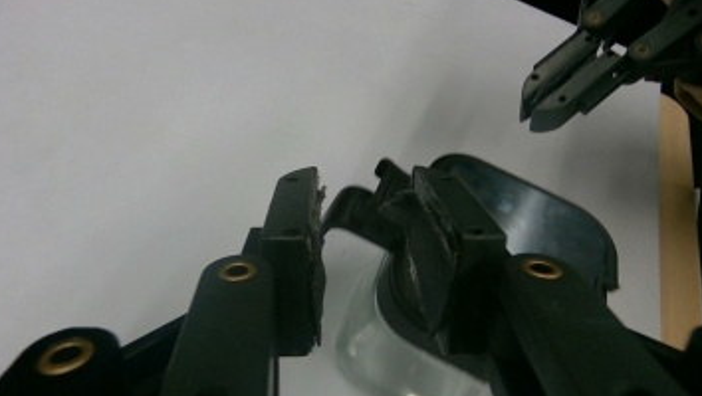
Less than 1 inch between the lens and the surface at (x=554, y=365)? No.
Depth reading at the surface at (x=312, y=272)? Around 3 inches.
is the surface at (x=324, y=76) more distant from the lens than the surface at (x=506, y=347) Yes.
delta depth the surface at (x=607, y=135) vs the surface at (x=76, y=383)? The surface at (x=607, y=135) is 12 inches farther back.
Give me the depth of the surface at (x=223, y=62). It's 12 inches away.
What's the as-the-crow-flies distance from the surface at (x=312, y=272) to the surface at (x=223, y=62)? The distance is about 10 inches.
